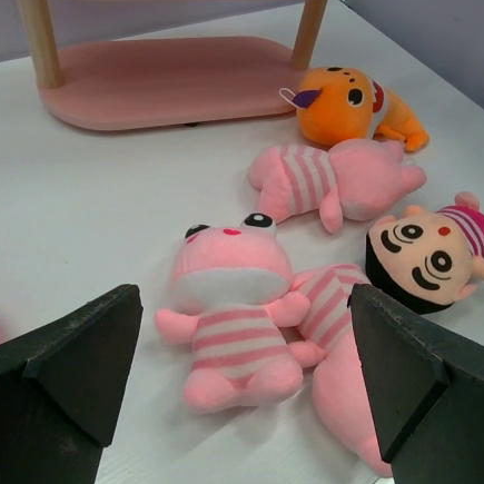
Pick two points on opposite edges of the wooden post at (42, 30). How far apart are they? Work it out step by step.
Physical size ~ 3.0 cm
Edges: (26, 34), (52, 28)
Size in the image = sqrt((52 - 26)**2 + (34 - 28)**2) = 27 px
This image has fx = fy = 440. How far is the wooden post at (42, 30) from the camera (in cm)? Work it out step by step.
Distance from the camera = focal length * physical size / size in the image = 440 * 3.0 / 27 = 48.9 cm
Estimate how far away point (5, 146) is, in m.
0.519
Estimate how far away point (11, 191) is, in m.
0.483
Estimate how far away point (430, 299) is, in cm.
42.0
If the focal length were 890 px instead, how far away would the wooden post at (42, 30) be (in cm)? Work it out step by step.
Distance from the camera = focal length * physical size / size in the image = 890 * 3.0 / 27 = 98.9 cm
